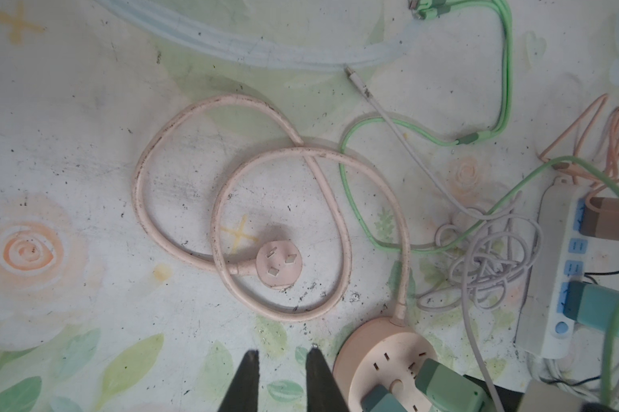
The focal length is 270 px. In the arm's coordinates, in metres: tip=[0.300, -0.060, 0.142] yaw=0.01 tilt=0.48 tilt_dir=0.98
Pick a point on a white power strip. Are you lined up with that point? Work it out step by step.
White power strip: pixel (543, 333)
Going straight down, the gripper lands at: (237, 272)
Gap right in the picture ≈ 0.346 m
Gap up in the picture ≈ -0.094 m
Picture right, in the arm's axes = (cos(yaw), sin(yaw)) = (cos(0.01), sin(0.01)) = (1.000, 0.010)
Picture up, in the arm's axes = (-sin(yaw), cos(yaw)) = (-0.010, 1.000)
Move = gap right · picture right + gap up · picture up = 0.346 · (1.000, 0.010) + (-0.094) · (-0.010, 1.000) = (0.347, -0.091) m
Goal = tip + move = (0.300, -0.060) + (0.347, -0.091) = (0.647, -0.151) m
Distance to move = √(0.347² + (-0.091)²) = 0.359 m
Lined up (within 0.02 m)? 0.359 ≥ 0.02, so no
